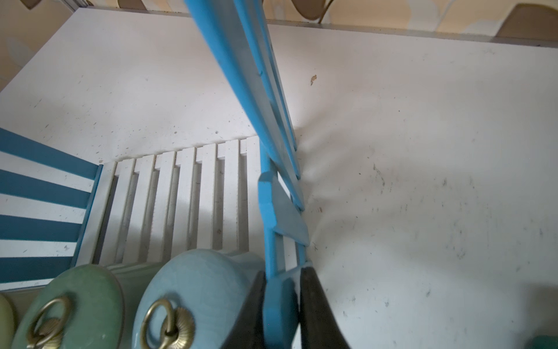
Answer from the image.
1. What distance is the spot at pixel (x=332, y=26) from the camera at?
Around 0.34 metres.
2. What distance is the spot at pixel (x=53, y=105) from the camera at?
Around 0.38 metres.
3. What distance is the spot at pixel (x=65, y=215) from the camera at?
Around 0.29 metres.
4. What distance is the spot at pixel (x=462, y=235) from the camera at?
Around 0.21 metres.
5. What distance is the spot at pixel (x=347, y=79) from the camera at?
Around 0.30 metres.
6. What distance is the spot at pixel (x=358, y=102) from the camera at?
Around 0.28 metres.
